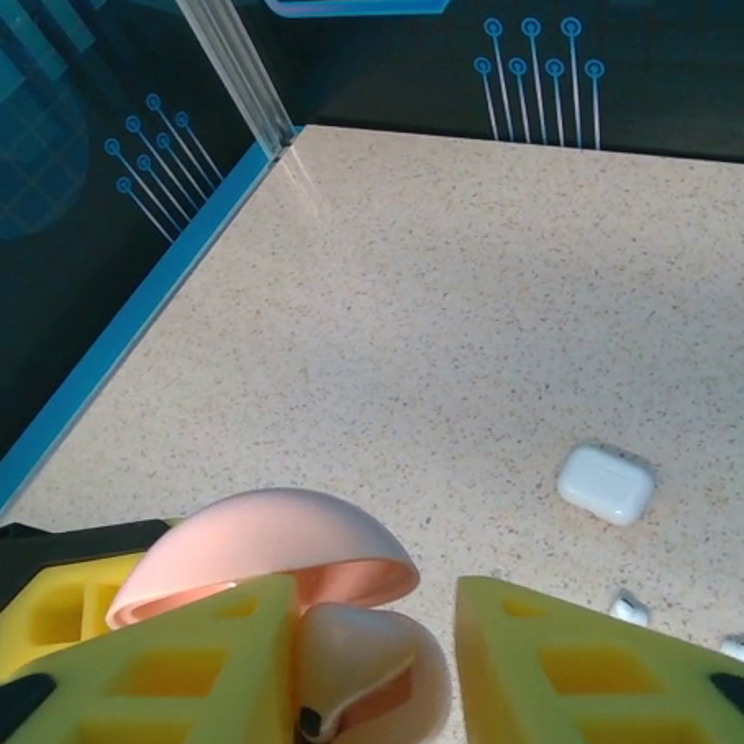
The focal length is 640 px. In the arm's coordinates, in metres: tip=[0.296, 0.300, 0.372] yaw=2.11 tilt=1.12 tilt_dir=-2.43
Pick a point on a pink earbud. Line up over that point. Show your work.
Pink earbud: at (356, 654)
Where the gripper would land: (375, 607)
Offset right in the image: about -0.003 m
Offset up in the image: about -0.007 m
Image right, in the arm's axes = (cos(yaw), sin(yaw)) = (cos(2.11), sin(2.11)) = (-0.513, 0.858)
Image up, in the arm's axes = (-sin(yaw), cos(yaw)) = (-0.858, -0.513)
Move = offset right * image right + offset up * image up = -0.003 * (-0.513, 0.858) + (-0.007) * (-0.858, -0.513) = (0.008, 0.001) m
Goal = tip + move = (0.296, 0.300) + (0.008, 0.001) = (0.304, 0.301) m
Length of the move = sqrt(0.008^2 + 0.001^2) = 0.008 m
Already lined up (within 0.02 m)? 0.008 < 0.02, so yes
